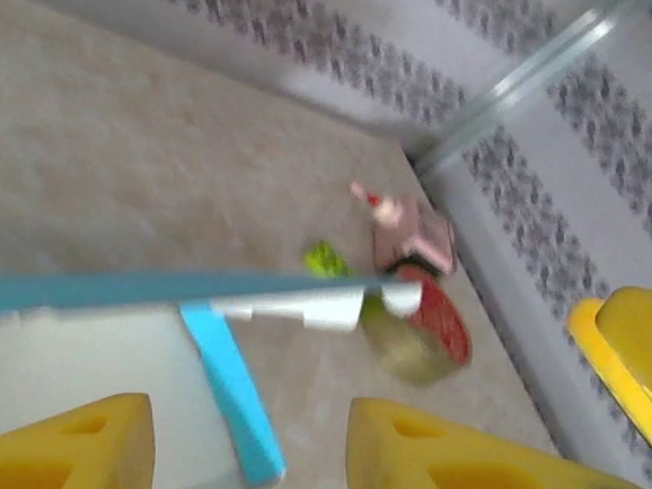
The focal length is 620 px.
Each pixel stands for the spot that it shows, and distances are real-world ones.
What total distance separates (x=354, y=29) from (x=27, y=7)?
340mm

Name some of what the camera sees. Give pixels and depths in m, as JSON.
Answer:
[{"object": "green scrap", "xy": [326, 261], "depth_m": 0.535}, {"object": "tape roll", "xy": [421, 324], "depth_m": 0.536}]

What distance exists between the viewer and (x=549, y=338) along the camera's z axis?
2.482 feet

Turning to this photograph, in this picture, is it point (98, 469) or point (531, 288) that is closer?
point (98, 469)

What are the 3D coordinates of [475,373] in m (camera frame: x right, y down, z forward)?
(0.142, 0.124, 0.630)

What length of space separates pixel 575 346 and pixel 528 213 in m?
0.166

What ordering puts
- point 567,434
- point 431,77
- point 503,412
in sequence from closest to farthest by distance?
1. point 503,412
2. point 567,434
3. point 431,77

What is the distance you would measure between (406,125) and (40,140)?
1.783 feet

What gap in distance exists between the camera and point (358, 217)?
64.5 centimetres

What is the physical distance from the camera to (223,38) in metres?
0.607

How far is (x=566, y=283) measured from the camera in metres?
0.752

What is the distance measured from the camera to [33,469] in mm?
70

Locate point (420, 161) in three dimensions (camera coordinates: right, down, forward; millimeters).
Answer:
(129, -117, 881)

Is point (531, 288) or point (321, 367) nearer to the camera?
point (321, 367)

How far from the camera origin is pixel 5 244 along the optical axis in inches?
13.04

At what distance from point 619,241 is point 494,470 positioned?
71.2cm

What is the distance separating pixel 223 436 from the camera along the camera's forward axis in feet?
1.221

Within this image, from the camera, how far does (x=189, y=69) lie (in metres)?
0.571
